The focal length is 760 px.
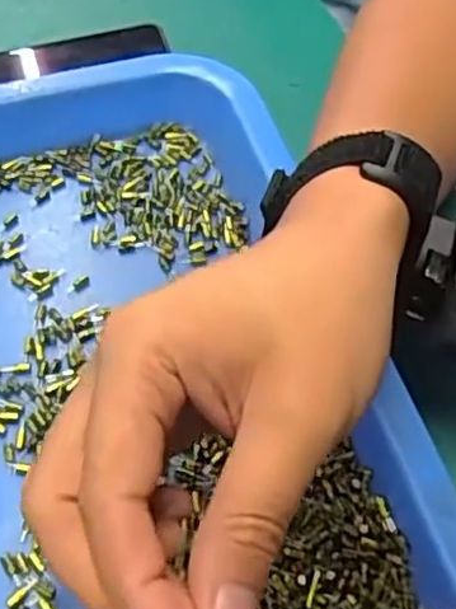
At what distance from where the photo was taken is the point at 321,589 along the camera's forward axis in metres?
0.296

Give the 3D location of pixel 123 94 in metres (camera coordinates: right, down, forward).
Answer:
(-0.057, -0.115, 0.399)

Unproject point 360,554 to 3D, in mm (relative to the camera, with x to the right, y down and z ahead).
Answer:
(47, 90, 298)

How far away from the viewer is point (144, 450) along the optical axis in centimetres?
20.5

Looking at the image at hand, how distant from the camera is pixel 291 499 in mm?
213

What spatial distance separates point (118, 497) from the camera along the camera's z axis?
0.200 meters

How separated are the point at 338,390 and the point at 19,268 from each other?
20.2cm

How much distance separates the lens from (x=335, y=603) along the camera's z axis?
0.293 m

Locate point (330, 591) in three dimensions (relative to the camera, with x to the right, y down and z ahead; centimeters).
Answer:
(3.6, 10.2, 29.5)

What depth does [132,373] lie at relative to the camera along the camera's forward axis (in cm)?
20.8

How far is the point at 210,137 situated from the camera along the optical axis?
0.409 meters

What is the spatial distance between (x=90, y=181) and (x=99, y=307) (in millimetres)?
82

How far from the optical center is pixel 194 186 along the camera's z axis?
0.400m

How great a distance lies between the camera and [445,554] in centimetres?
28.1

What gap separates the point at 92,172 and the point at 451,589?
255 millimetres
